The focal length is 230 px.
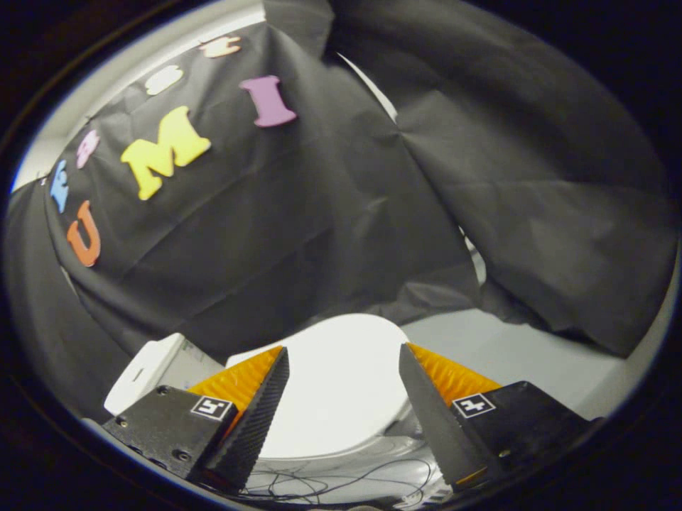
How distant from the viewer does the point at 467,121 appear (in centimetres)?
42.9

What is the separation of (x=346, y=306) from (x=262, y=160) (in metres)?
0.880

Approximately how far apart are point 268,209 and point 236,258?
288 millimetres

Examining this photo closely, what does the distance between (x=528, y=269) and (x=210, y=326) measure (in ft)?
4.617

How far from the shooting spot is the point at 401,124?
0.700m

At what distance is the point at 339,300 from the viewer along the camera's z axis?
3.675 feet

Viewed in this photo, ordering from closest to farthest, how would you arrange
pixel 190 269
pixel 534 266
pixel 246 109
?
pixel 534 266 → pixel 246 109 → pixel 190 269

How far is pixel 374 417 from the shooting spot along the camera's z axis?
0.228 meters

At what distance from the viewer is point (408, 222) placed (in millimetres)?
941

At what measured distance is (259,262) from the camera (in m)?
0.972

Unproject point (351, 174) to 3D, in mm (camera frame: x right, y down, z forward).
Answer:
(42, -390, 903)

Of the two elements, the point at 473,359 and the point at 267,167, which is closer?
the point at 473,359

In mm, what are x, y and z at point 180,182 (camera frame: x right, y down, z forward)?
(-693, -361, 753)

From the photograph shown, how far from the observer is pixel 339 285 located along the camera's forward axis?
3.587ft

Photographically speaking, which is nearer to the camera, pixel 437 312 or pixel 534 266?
pixel 534 266

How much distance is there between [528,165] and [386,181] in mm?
582

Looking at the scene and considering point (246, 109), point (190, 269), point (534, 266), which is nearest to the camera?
point (534, 266)

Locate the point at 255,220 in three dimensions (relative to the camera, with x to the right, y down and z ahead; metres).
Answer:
(-0.359, -0.170, 0.906)

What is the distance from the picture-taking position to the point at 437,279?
1.005 meters

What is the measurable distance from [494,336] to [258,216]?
105.7cm

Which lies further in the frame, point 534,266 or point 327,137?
point 327,137

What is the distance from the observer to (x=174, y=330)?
964 millimetres

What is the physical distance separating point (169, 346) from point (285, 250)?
0.674 m
